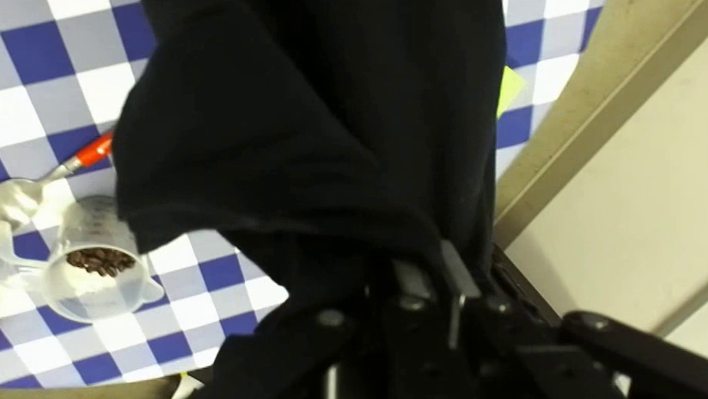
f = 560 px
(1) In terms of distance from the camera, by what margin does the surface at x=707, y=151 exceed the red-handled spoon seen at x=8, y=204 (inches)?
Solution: It's 34.9 inches deeper.
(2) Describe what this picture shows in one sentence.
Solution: A large piece of black fabric by the gripper covers much of a blue and white checkered cloth, with a clear measuring cup holding dark beans and a red-handled spoon at the left.
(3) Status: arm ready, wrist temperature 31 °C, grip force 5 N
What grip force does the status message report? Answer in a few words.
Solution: 5 N
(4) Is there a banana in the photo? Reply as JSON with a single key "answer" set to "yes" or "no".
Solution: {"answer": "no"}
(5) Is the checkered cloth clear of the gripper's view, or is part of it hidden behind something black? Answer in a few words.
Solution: Partly hidden behind something black
